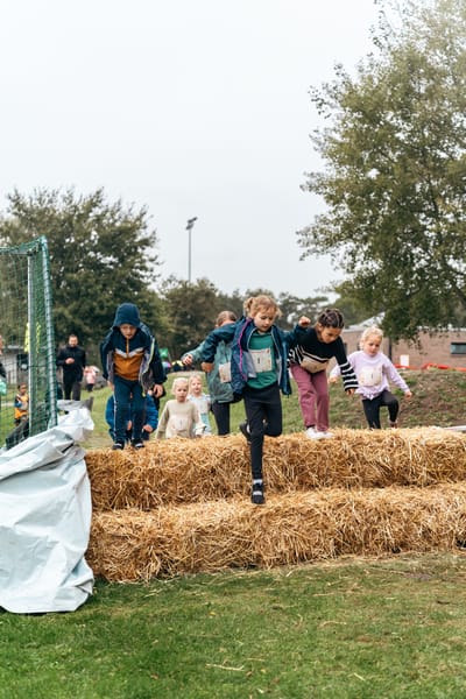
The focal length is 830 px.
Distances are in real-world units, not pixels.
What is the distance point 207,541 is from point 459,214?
14.6 metres

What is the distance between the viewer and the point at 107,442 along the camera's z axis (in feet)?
55.7

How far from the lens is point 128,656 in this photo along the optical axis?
459cm

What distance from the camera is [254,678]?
4230 mm

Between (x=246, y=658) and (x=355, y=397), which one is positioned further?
(x=355, y=397)

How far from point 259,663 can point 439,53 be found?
18.4 meters

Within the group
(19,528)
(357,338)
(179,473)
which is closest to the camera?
(19,528)

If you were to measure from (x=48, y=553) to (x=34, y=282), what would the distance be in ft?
9.98

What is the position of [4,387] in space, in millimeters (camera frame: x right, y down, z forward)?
(-3656, 605, 13266)

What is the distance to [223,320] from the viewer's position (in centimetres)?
938

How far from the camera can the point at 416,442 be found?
794cm

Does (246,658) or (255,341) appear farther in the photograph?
(255,341)

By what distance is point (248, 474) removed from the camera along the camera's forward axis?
7508 millimetres

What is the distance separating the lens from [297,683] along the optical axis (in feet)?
13.6

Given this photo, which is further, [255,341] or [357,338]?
[357,338]

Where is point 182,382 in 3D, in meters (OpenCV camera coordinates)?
(-0.58, 0.38, 9.59)

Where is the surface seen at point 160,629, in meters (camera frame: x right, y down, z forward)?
(-0.44, 1.70, 5.03)

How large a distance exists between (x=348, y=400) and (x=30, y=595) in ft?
52.9

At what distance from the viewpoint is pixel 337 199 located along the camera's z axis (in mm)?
20625

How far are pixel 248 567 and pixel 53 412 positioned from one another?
6.83 ft

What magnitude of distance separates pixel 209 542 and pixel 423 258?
49.9 feet

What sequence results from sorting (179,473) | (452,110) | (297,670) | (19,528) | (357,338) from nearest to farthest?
1. (297,670)
2. (19,528)
3. (179,473)
4. (452,110)
5. (357,338)

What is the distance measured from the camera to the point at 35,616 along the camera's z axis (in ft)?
17.8
